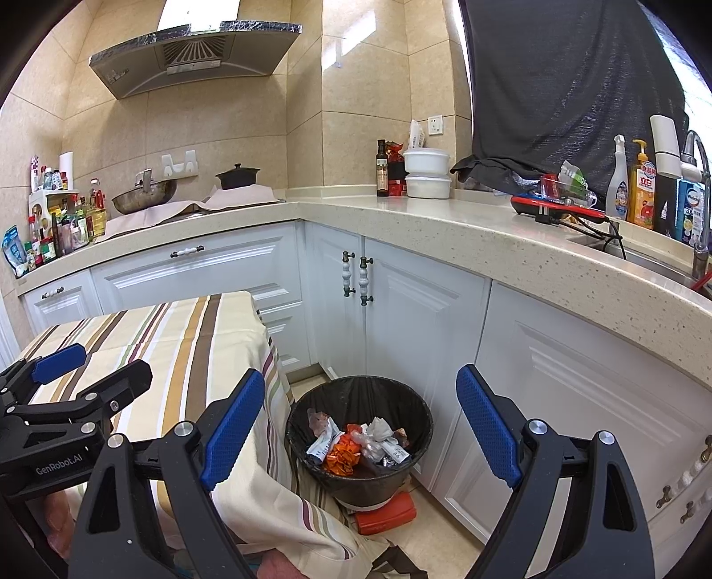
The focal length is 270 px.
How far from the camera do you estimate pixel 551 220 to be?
1.370ft

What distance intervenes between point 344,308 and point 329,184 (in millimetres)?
518

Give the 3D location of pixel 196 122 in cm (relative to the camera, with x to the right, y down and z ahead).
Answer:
(-82.5, -89.3, 97.9)

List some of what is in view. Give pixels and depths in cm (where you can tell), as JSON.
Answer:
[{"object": "flat orange-red block", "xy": [387, 515], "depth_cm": 55.5}, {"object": "white corner cabinets", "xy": [401, 321], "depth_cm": 56.6}, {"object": "steel wok", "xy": [145, 196], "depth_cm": 73.1}, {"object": "yellow pump bottle", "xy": [641, 187]}, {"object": "dark lidded pot", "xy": [238, 176], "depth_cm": 96.7}, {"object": "black plastic bag", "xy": [358, 396], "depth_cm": 58.7}]

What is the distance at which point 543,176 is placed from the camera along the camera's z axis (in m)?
0.634

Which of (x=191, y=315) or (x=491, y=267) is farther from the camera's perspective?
(x=191, y=315)

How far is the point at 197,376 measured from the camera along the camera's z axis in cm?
32.6

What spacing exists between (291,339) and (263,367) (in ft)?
2.201

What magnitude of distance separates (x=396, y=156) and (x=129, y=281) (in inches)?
42.91

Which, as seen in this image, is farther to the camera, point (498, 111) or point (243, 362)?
point (498, 111)

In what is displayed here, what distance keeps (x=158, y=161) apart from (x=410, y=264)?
133.3cm

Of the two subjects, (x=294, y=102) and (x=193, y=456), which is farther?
(x=294, y=102)

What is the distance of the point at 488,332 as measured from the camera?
0.375 m

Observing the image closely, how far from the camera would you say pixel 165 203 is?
2.773 ft

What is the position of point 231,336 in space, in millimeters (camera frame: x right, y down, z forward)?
(-215, 62, 423)

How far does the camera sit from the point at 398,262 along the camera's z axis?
0.527 metres

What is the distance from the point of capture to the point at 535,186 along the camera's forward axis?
69.5 centimetres

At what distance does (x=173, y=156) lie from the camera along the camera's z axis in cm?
94.9
